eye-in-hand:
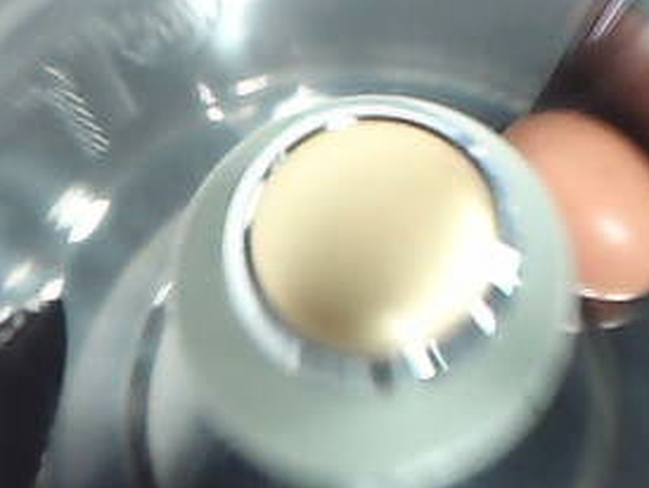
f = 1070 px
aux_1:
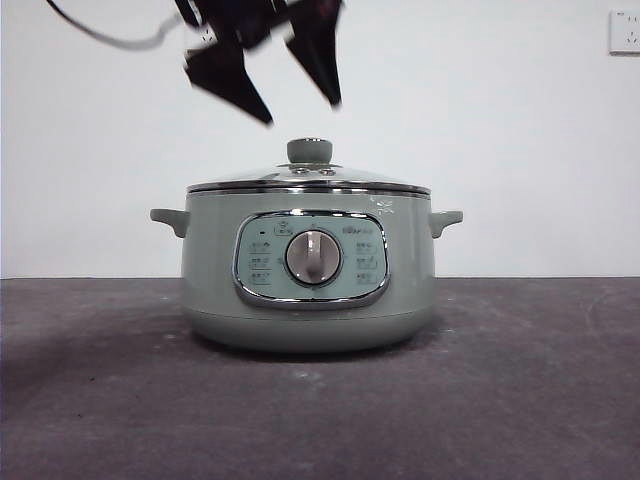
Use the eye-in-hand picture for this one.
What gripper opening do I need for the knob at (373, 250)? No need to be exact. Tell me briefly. Close to 4 centimetres.
